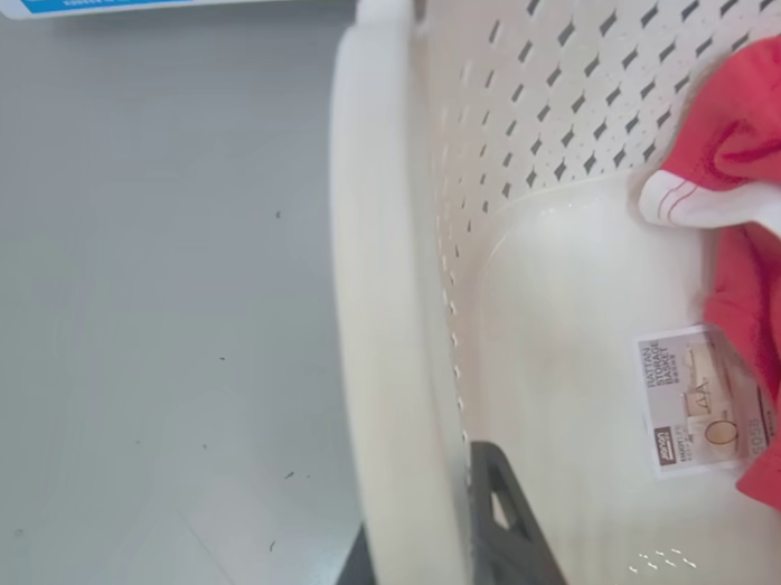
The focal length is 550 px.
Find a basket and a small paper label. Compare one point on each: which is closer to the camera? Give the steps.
Basket: pixel (513, 93), depth ≈ 16.7 cm
Small paper label: pixel (707, 403), depth ≈ 22.3 cm
Comparison: 16.7 < 22.3
Closer: basket
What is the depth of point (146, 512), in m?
0.220
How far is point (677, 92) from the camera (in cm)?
18.9
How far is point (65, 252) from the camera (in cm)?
22.6
